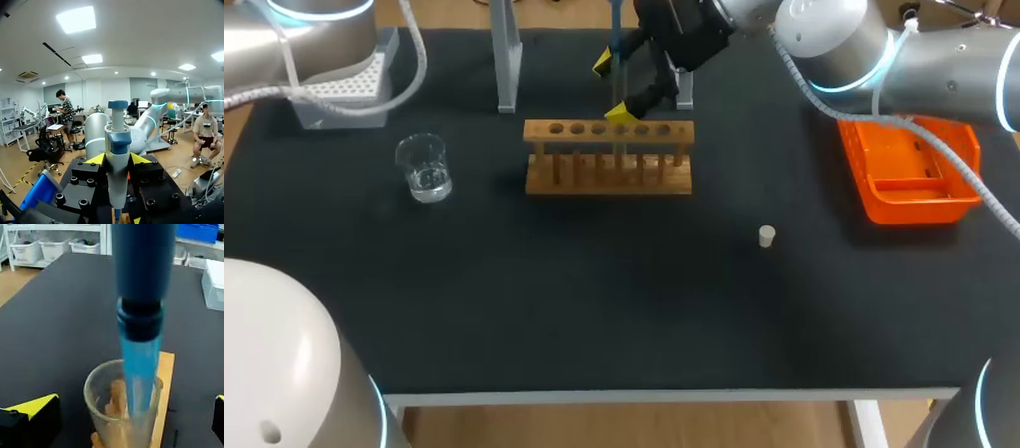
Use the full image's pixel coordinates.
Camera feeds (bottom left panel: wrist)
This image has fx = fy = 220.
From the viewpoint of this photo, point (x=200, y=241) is 1459 mm away.
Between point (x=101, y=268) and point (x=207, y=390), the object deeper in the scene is point (x=101, y=268).
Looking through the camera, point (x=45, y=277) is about 542 mm away.
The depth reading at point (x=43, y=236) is 2209 mm.
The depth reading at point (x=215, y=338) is 363 mm.
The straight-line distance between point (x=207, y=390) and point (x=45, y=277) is 468 mm.
